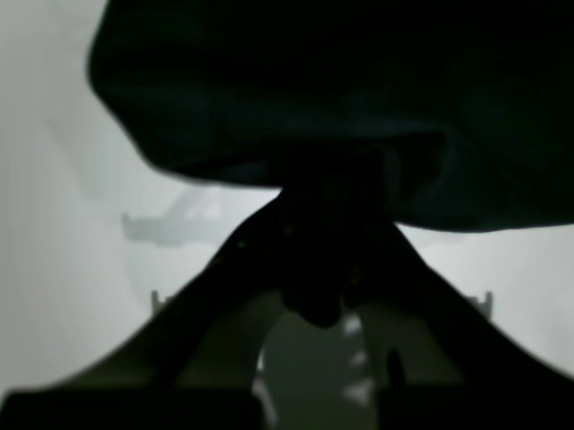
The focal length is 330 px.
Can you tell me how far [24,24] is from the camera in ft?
0.576

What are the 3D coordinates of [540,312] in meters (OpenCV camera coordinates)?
(0.126, 0.048, 0.148)

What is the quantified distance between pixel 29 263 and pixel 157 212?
0.263 ft

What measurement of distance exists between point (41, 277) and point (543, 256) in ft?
0.855

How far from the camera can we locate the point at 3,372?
196 millimetres

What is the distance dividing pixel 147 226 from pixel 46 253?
2.39 inches

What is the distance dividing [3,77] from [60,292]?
0.116 meters

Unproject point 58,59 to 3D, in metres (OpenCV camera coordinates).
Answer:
(-0.114, -0.078, 0.174)

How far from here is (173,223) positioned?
168 millimetres

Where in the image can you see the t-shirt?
(407, 89)

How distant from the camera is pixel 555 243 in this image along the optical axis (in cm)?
14.6

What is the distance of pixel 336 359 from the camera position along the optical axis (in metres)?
0.160

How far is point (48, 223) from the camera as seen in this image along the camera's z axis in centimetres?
18.2

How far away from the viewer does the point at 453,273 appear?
0.154 m

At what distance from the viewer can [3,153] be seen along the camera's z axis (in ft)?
0.601
